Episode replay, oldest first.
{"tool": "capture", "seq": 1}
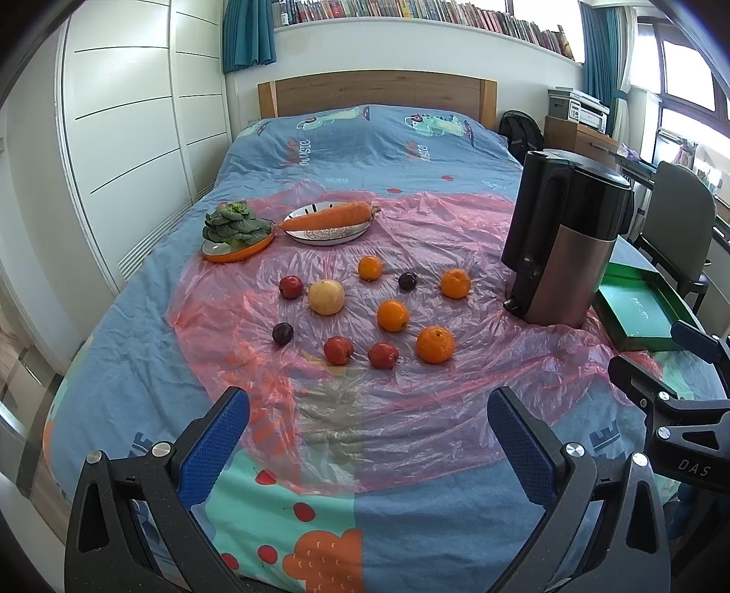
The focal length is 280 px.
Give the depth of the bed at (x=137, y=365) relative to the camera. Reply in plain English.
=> The bed at (x=137, y=365) is at a depth of 31cm.
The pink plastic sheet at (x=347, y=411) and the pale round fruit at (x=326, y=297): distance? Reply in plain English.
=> The segment joining the pink plastic sheet at (x=347, y=411) and the pale round fruit at (x=326, y=297) has a length of 16cm.
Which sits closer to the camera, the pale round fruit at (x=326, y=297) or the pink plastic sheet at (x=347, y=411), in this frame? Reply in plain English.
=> Of the pale round fruit at (x=326, y=297) and the pink plastic sheet at (x=347, y=411), nearest the camera position is the pink plastic sheet.
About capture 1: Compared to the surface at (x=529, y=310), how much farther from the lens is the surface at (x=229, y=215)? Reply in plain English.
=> Depth-wise, the surface at (x=229, y=215) exceeds the surface at (x=529, y=310) by 13cm.
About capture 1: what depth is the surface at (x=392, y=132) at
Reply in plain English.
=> The depth of the surface at (x=392, y=132) is 108cm.
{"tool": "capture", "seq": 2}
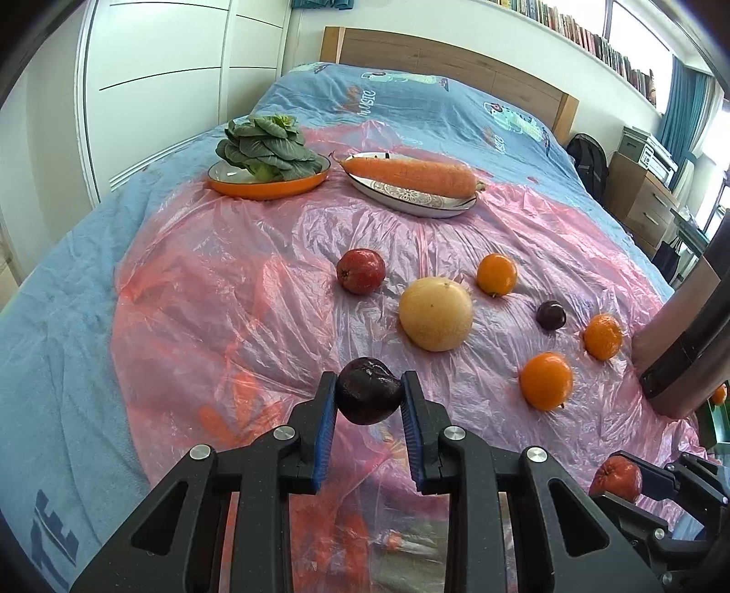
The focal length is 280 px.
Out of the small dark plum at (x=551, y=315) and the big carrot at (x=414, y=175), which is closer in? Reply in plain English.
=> Out of the small dark plum at (x=551, y=315) and the big carrot at (x=414, y=175), closest to the camera is the small dark plum.
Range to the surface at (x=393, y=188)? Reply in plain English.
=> The distance from the camera to the surface at (x=393, y=188) comes out to 33cm.
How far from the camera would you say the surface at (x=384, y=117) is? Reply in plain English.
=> The depth of the surface at (x=384, y=117) is 81cm.
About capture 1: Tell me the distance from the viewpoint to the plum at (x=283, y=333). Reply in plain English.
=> The plum at (x=283, y=333) sits 33cm from the camera.
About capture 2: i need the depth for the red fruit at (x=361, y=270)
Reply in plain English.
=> The distance from the camera to the red fruit at (x=361, y=270) is 19cm.
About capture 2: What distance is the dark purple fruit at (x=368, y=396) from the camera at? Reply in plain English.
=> The camera sees the dark purple fruit at (x=368, y=396) at a depth of 10cm.
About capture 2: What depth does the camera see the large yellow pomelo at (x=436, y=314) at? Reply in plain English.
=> Relative to the camera, the large yellow pomelo at (x=436, y=314) sits at a depth of 17cm.
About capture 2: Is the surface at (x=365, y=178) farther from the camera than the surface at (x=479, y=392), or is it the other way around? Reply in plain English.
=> When the surface at (x=365, y=178) and the surface at (x=479, y=392) are compared by camera distance, the farther is the surface at (x=365, y=178).
